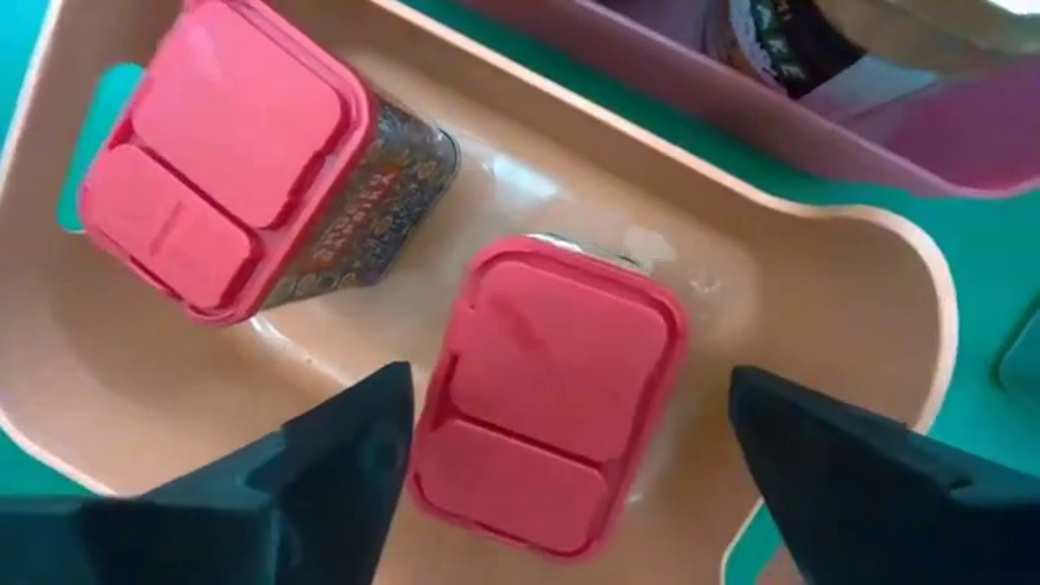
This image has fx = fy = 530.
Operator: Can you estimate how wide the upright pink square box actually is? Give it in centimetres. Just the number.
Robot: 4.6
